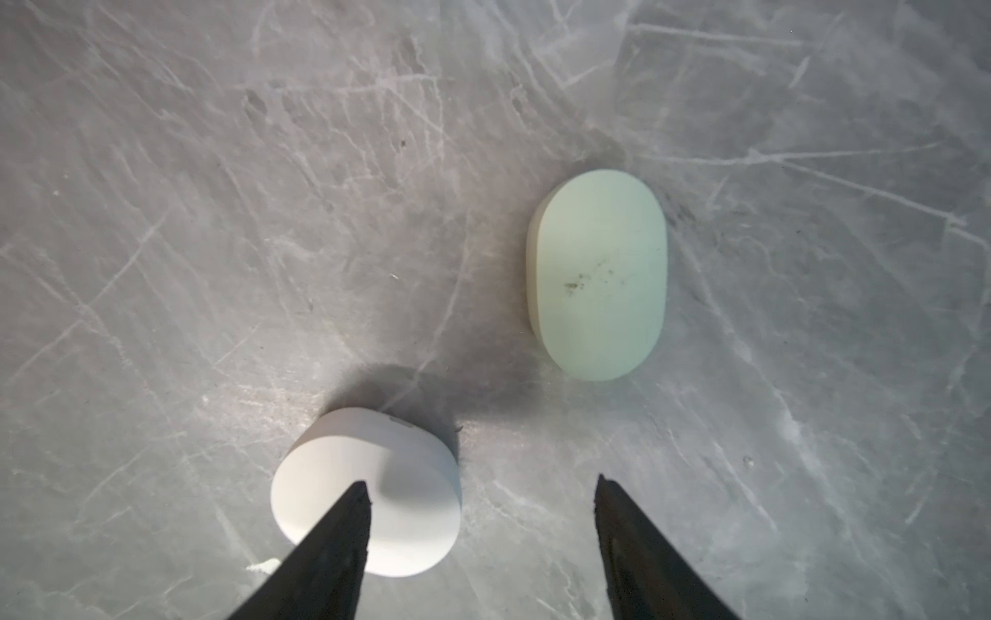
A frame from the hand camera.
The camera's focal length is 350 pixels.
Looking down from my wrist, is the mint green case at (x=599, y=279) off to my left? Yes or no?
No.

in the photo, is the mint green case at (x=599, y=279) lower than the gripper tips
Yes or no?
No.

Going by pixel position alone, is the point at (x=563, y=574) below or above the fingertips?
The point at (x=563, y=574) appears below the fingertips in the image.

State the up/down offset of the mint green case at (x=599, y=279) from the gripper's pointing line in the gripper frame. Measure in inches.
In the gripper frame, the vertical correction needed to align with the mint green case at (x=599, y=279) is 1.9 inches up.

